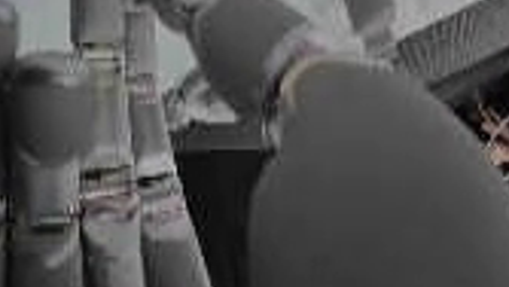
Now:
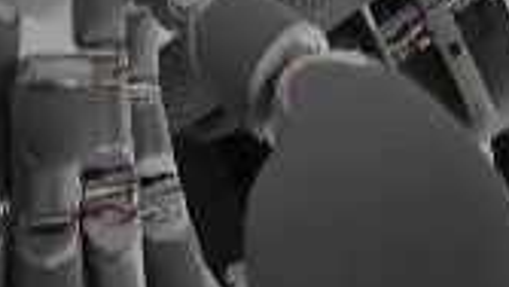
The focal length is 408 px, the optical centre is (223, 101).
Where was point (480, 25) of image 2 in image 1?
out of view
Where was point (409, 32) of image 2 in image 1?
out of view
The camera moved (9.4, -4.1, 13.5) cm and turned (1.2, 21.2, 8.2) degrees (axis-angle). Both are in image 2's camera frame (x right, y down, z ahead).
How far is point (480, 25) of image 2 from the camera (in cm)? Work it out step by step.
In image 1: out of view, so can't triangulate
Depth by eye ≈ 121.2 cm
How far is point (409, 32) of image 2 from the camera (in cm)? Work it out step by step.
In image 1: out of view, so can't triangulate
Depth by eye ≈ 123.9 cm
